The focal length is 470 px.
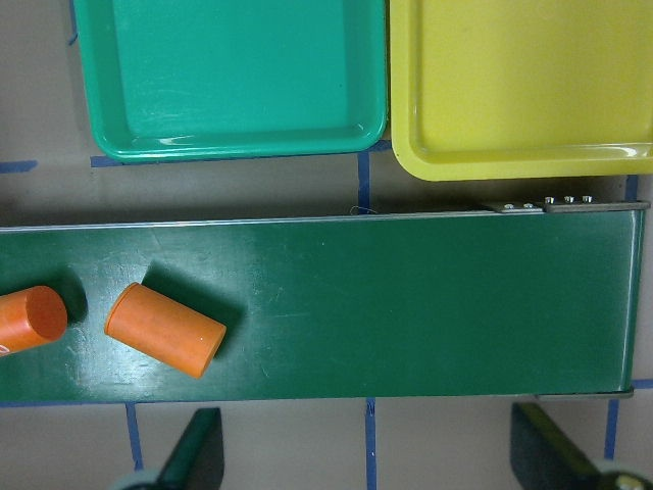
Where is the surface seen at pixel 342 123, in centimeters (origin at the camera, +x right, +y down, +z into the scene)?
(1.2, -10.7, 41.7)

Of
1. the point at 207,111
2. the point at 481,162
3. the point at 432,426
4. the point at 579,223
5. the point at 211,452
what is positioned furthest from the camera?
the point at 432,426

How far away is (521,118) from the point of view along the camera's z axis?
0.411 meters

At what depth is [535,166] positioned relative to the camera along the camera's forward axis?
0.392 m

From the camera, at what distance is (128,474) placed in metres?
0.501

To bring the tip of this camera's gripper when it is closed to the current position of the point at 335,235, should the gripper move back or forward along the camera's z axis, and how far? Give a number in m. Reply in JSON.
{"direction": "forward", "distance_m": 0.210}

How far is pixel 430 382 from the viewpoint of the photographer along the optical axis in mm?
391

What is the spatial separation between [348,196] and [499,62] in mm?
171

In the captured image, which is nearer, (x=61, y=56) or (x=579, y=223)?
(x=579, y=223)

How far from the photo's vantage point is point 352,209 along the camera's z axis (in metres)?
0.434

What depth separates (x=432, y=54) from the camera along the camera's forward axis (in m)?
0.402

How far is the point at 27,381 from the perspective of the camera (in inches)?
15.97

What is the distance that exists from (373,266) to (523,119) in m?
0.187

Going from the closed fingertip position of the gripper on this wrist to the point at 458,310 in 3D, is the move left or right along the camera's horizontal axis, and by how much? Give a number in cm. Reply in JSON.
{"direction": "right", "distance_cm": 9.2}

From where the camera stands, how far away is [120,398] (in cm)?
40.8

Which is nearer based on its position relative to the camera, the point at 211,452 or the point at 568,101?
the point at 211,452

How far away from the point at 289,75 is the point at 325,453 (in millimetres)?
370

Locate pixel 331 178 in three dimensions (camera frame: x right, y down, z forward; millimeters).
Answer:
(2, -61, 430)

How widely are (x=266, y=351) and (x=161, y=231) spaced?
0.129 meters

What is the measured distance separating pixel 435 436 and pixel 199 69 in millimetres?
414

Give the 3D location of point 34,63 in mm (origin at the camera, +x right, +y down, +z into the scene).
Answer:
(-263, -162, 421)

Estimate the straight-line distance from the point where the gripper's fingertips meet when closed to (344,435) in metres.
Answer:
0.348

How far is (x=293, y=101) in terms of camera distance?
1.362 feet

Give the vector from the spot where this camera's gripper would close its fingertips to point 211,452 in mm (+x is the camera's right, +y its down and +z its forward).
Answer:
(-44, 0, -28)

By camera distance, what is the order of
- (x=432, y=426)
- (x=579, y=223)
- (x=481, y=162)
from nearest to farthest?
1. (x=579, y=223)
2. (x=481, y=162)
3. (x=432, y=426)

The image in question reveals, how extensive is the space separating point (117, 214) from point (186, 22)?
7.21 inches
